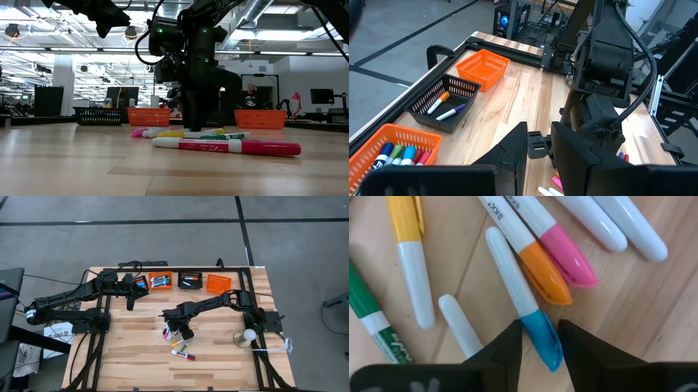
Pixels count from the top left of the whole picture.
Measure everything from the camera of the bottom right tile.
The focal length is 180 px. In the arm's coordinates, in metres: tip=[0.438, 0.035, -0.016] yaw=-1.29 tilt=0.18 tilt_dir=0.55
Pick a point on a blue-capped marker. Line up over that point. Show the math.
Blue-capped marker: at (523, 311)
Going straight down, the gripper lands at: (540, 324)
Offset right in the image ~ -0.010 m
Offset up in the image ~ 0.012 m
Image right, in the arm's axes = (cos(yaw), sin(yaw)) = (cos(-1.29), sin(-1.29)) = (0.277, -0.961)
Image up, in the arm's axes = (-sin(yaw), cos(yaw)) = (0.961, 0.277)
Move = offset right * image right + offset up * image up = -0.010 * (0.277, -0.961) + 0.012 * (0.961, 0.277) = (0.009, 0.013) m
New position = tip + move = (0.438, 0.035) + (0.009, 0.013) = (0.447, 0.048) m
Length of the move = sqrt(0.009**2 + 0.013**2) = 0.016 m
Lined up before moving (within 0.02 m)? 0.016 < 0.02, so yes
